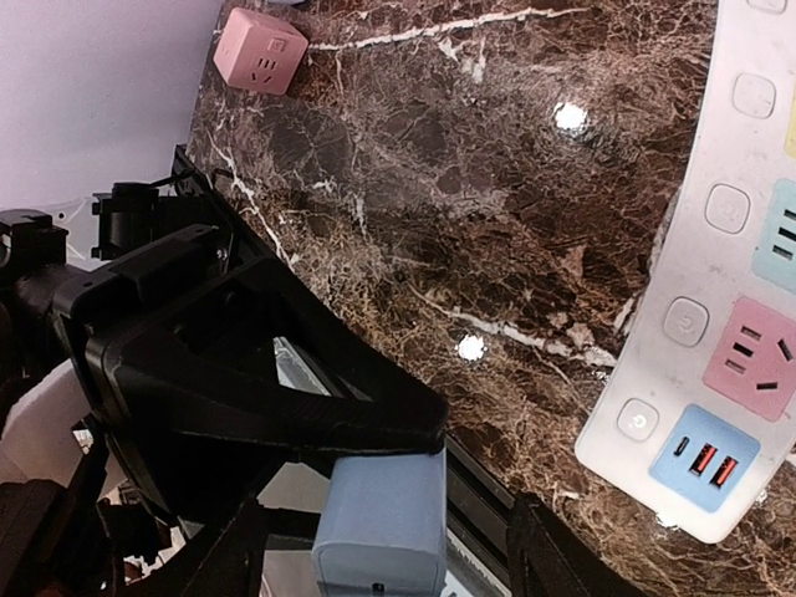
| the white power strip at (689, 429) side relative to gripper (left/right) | right |
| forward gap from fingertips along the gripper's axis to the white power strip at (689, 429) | 2.8 cm |
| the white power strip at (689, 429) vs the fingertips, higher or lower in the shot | higher |
